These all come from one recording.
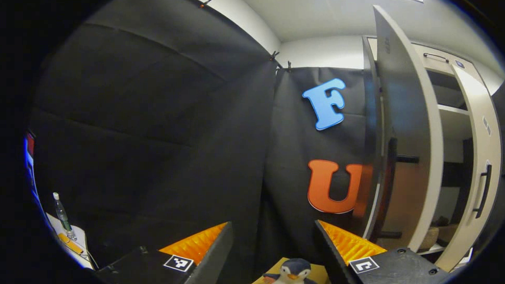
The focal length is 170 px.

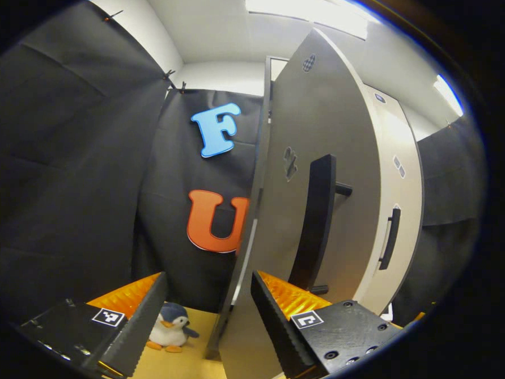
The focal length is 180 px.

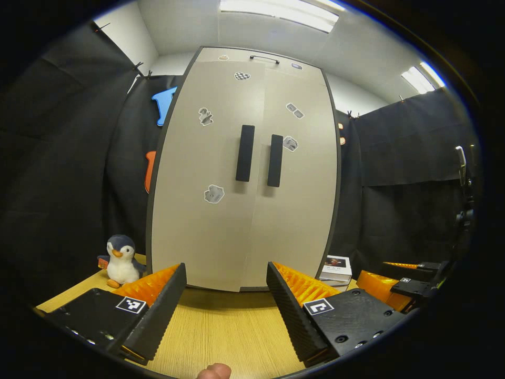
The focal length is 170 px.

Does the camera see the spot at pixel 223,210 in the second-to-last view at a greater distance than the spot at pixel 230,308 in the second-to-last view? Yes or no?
Yes
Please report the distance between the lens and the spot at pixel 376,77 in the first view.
It's 346 mm away.
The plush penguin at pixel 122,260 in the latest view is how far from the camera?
Estimated at 402 mm.
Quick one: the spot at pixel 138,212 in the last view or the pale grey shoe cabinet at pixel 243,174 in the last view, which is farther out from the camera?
The more distant is the spot at pixel 138,212 in the last view.
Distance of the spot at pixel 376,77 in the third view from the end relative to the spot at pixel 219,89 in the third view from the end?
Best guess: 632 mm.
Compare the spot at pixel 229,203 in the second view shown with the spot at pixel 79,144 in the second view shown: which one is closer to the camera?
The spot at pixel 79,144 in the second view shown is the nearer one.
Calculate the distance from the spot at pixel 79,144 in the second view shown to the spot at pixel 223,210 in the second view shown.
~735 mm
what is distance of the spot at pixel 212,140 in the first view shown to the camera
It's 693 mm away.
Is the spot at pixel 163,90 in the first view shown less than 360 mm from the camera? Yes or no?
No
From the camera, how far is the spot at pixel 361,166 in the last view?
It's 1219 mm away.
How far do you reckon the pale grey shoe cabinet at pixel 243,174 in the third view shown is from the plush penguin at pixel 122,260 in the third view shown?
Straight line: 528 mm.
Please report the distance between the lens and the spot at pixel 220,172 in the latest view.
Roughly 405 mm from the viewpoint.
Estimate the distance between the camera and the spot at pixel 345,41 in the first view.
About 1544 mm from the camera.
